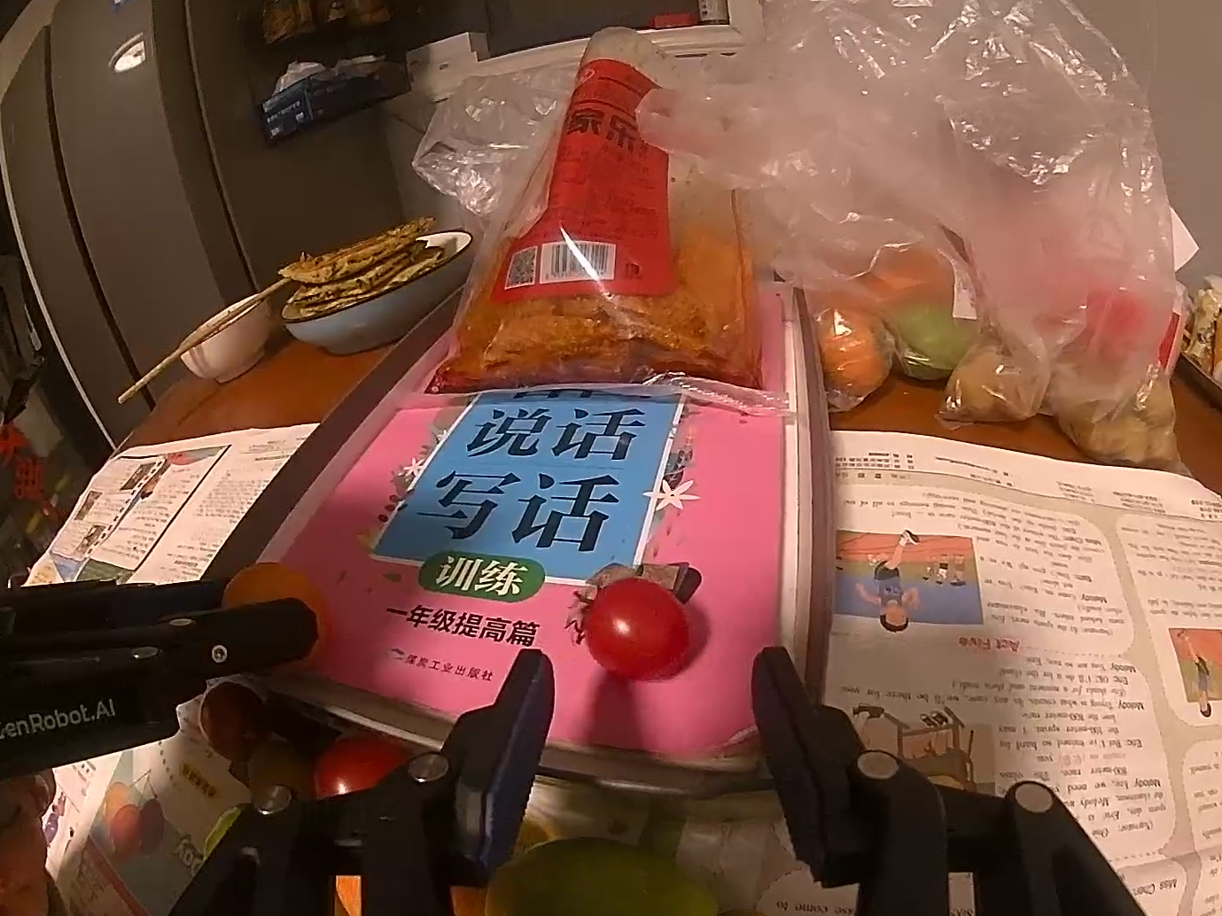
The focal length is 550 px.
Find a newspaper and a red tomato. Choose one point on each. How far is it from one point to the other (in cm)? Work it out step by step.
Newspaper: at (1069, 627), depth ~ 15.5 cm
Red tomato: at (635, 623), depth ~ 14.3 cm
Difference across the image ~ 15.7 cm
Depth difference = 15.5 - 14.3 = 1.2 cm
Straight-line distance = sqrt(difference across the image**2 + depth difference**2) = sqrt(15.7**2 + 1.2**2) = 15.7 cm
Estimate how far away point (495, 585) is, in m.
0.186
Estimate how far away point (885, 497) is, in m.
0.209
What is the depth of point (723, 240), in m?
0.257
